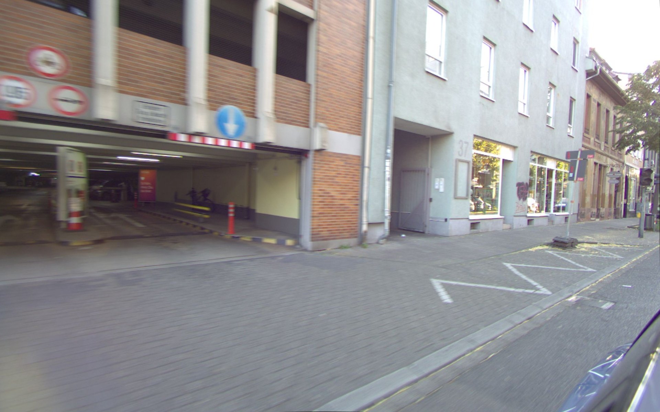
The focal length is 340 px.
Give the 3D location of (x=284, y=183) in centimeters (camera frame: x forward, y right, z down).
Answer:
(921, -112, -49)

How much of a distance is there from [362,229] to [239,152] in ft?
15.4

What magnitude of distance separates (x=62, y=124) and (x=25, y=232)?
5237mm

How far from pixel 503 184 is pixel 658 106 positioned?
14.0 metres

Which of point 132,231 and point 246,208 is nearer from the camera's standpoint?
point 132,231

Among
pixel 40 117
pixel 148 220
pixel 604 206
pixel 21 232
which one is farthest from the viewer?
pixel 604 206

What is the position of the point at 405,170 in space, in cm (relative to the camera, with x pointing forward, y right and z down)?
(1213, 282, -107)

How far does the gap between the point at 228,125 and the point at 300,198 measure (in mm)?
2356

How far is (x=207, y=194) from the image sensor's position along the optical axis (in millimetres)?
15122

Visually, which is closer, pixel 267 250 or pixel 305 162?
pixel 267 250

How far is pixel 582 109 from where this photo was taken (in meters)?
19.1

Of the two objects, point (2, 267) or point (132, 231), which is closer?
point (2, 267)

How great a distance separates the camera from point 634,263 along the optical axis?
846 centimetres

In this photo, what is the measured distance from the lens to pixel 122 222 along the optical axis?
1092 centimetres

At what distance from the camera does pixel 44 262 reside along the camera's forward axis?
17.4ft

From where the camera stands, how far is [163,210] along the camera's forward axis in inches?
581

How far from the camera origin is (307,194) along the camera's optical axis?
7573 mm

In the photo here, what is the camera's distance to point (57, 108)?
4.59 m

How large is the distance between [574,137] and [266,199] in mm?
17617

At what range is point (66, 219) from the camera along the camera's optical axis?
849 centimetres

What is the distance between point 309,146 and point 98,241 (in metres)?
4.79

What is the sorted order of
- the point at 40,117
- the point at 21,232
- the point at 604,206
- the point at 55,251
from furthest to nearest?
the point at 604,206
the point at 21,232
the point at 55,251
the point at 40,117

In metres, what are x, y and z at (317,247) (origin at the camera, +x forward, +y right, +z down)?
(7.52, -0.17, 0.95)
